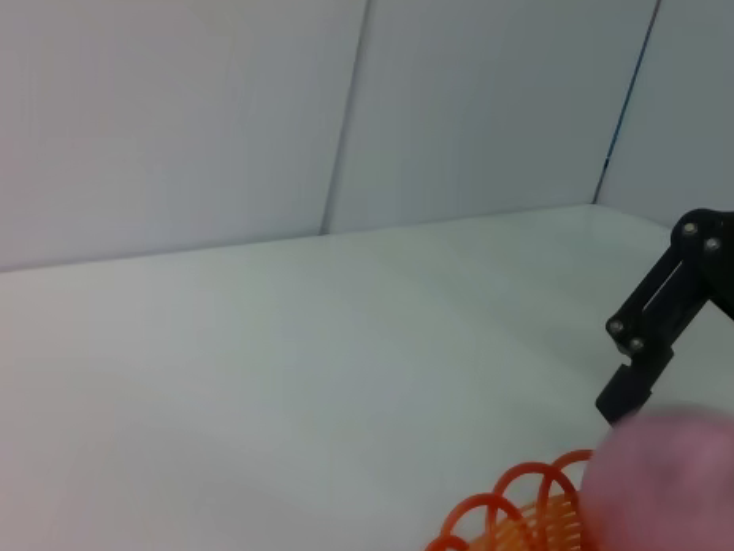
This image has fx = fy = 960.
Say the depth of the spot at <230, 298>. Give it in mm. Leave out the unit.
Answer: 514
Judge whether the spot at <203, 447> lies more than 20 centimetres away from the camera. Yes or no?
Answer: Yes.
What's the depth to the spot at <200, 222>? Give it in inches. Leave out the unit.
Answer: 22.2
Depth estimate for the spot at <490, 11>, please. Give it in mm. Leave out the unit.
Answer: 661
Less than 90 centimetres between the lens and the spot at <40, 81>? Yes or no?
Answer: Yes.
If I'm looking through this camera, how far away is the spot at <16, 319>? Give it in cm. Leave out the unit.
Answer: 44.3
